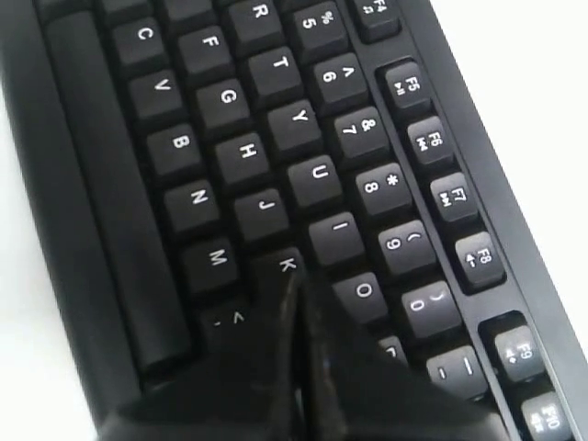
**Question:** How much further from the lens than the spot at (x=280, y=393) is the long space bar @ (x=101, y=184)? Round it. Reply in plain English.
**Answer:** 0.08 m more distance.

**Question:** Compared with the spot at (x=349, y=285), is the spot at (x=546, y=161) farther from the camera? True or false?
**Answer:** True.

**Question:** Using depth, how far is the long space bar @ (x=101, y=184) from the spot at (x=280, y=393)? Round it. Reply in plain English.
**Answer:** 0.10 m or so.

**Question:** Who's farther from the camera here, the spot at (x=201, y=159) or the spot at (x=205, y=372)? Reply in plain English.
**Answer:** I think the spot at (x=201, y=159).

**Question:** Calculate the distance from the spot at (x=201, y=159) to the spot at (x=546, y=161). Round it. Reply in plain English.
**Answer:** 0.12 m

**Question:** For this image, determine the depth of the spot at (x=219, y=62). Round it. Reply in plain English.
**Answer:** Maybe 0.15 m.

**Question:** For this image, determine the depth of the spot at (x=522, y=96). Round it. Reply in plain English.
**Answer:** It's roughly 0.17 m from the lens.

